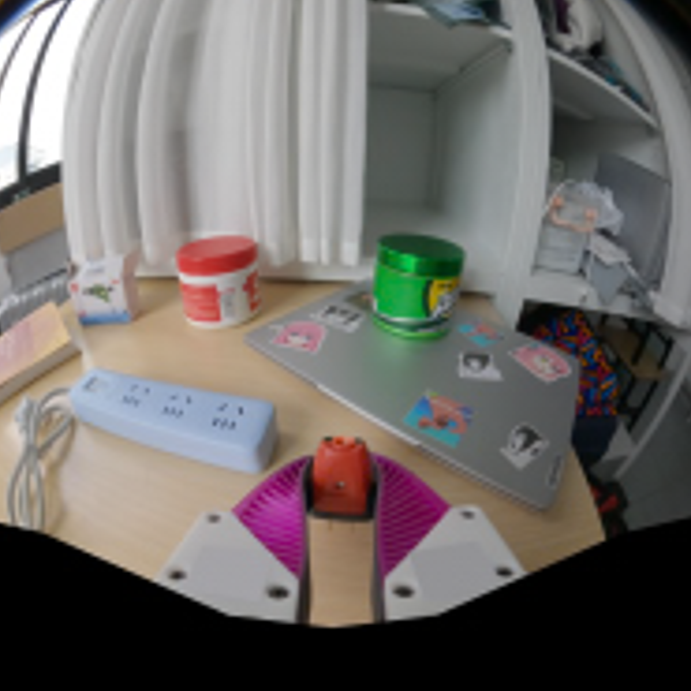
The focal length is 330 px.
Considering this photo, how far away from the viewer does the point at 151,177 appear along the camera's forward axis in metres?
0.33

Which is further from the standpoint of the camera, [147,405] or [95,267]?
[95,267]

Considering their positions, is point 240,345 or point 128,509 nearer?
point 128,509

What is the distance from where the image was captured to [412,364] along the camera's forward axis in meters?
0.29

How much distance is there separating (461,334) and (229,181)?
0.34 meters

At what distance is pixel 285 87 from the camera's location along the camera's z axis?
28.2 cm

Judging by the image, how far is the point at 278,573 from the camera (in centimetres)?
6.6

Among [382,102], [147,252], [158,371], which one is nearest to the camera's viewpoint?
[158,371]

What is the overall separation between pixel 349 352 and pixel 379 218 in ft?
1.66

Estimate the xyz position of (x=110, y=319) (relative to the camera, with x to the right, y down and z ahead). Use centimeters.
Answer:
(-31.3, -3.2, 35.2)

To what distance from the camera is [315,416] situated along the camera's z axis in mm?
255

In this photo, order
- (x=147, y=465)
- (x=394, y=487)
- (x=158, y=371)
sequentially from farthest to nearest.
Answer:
(x=158, y=371)
(x=147, y=465)
(x=394, y=487)

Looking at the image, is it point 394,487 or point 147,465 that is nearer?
point 394,487

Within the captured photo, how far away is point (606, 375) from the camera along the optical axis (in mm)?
543

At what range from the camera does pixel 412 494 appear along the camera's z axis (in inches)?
4.28

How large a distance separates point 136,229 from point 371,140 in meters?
0.79

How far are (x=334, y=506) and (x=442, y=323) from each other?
0.785ft

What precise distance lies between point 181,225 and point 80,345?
0.723 feet

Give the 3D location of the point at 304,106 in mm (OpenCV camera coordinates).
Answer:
(-45, -274, 299)

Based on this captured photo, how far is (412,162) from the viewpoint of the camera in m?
0.91

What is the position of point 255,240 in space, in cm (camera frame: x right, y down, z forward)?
(-10.8, -12.6, 37.0)

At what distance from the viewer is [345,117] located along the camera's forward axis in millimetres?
312

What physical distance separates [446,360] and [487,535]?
23.1cm
